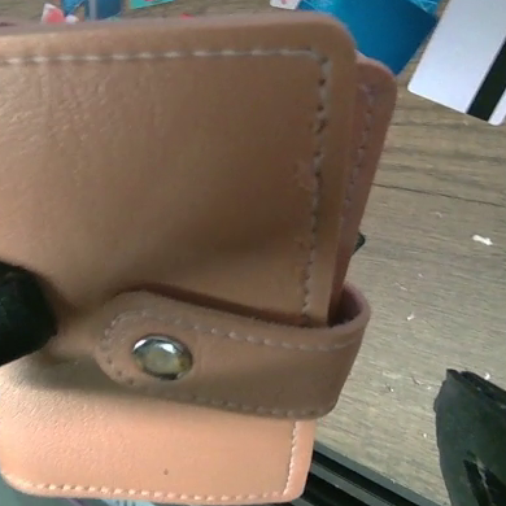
Suppose a toy car drives from the blue card near [388, 25] straight to the photo's left side. Does it have to cross the middle of the photo? Format: JSON
Answer:
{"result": "yes"}
If the gripper moved sideways into the blue card near [388, 25], which side of the gripper, right or left, would trail behind the contact, as the camera sees it? Format: JSON
Answer:
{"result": "left"}
